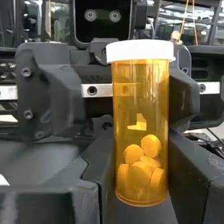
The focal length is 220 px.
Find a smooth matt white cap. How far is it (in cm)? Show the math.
Pixel: (140, 52)
Edges: (106, 51), (173, 50)
Span in pixels = √((173 - 106)² + (51 - 50)²) = 67 px
Actual span ≈ 2.7 cm
Distance = focal length × actual span / span in pixels = 220 × 2.7 / 67 = 8.9 cm
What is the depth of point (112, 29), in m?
0.175
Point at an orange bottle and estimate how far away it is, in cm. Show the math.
Pixel: (140, 133)
Edges: (141, 40), (141, 207)
Span in pixels = 207 - 40 = 167 px
Actual span ≈ 6.6 cm
Distance = focal length × actual span / span in pixels = 220 × 6.6 / 167 = 8.7 cm
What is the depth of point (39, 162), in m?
0.491
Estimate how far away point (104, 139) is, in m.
0.089
